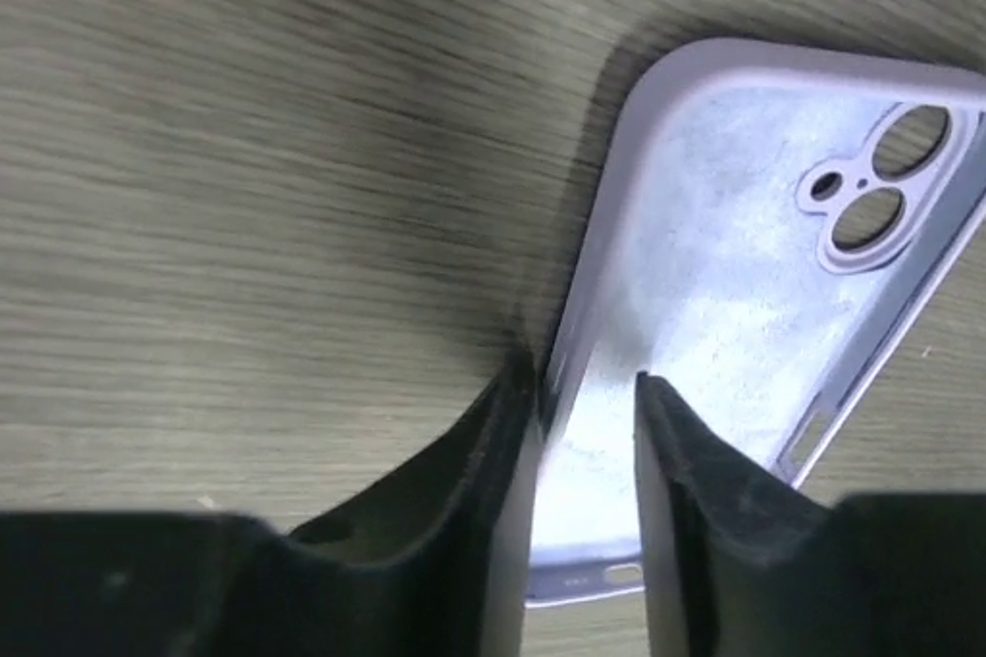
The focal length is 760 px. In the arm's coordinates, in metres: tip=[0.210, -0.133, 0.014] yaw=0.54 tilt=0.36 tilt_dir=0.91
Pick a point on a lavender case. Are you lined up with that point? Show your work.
Lavender case: pixel (715, 282)
Where the gripper would land: (582, 383)
Offset right in the image ≈ 0.028 m
Offset up in the image ≈ 0.017 m
Image right, in the arm's axes = (cos(yaw), sin(yaw)) = (cos(0.54), sin(0.54)) = (0.858, 0.514)
Image up, in the arm's axes = (-sin(yaw), cos(yaw)) = (-0.514, 0.858)
Move = offset right × image right + offset up × image up = 0.028 × (0.858, 0.514) + 0.017 × (-0.514, 0.858) = (0.015, 0.029) m
Target = tip + move = (0.210, -0.133) + (0.015, 0.029) = (0.225, -0.104) m
Distance to move = √(0.015² + 0.029²) = 0.033 m
Lined up (within 0.02 m)? 0.033 ≥ 0.02, so no
